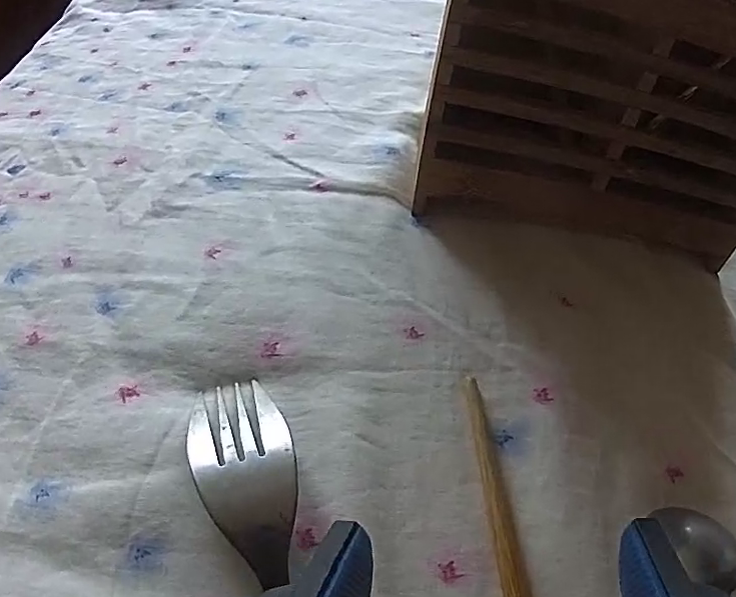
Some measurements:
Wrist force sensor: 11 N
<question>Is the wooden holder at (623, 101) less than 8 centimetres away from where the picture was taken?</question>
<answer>no</answer>
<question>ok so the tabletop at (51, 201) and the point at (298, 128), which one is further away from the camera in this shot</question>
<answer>point at (298, 128)</answer>
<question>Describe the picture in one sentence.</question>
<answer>An open gripper is above a pale cloth with pink and blue marks, where a metal fork and a thin wooden stick lie near a slatted wooden holder.</answer>
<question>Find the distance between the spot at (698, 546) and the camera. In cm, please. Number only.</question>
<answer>15.3</answer>
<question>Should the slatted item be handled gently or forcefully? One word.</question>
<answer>Gently</answer>
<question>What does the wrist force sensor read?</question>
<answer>11 N</answer>
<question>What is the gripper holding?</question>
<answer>Nothing, it's open</answer>
